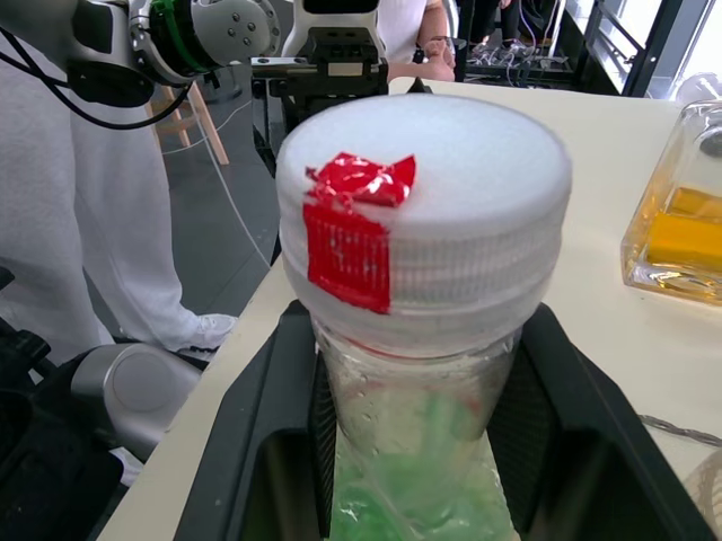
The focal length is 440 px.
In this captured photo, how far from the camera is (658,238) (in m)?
0.288

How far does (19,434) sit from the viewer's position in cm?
31.9

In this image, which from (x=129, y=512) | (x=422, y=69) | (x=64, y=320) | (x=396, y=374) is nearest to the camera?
(x=396, y=374)

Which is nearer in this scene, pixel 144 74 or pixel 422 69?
pixel 144 74

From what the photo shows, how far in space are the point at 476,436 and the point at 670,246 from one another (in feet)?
0.923

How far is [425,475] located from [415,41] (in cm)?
121.1

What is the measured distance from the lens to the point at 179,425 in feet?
0.743

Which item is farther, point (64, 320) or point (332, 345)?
point (64, 320)

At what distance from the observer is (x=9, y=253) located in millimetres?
625

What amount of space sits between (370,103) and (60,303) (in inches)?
32.63

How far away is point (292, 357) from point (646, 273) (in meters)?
0.314

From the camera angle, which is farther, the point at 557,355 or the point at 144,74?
the point at 144,74

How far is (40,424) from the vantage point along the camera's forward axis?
13.25 inches

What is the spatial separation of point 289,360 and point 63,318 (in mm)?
844

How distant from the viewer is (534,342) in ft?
0.221

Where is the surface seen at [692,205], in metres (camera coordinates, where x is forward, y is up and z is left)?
(0.269, 0.039, -0.205)

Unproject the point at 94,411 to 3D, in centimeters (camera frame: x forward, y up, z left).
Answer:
(37.5, -12.4, 22.9)

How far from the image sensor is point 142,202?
872 mm

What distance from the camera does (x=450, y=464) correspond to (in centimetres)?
8.1

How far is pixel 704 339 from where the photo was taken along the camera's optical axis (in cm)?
27.4

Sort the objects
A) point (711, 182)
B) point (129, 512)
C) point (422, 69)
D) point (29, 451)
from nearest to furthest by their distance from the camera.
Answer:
1. point (129, 512)
2. point (711, 182)
3. point (29, 451)
4. point (422, 69)

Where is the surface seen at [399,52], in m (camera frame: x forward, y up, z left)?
(1.081, 0.532, -0.097)

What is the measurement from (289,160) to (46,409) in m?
0.400
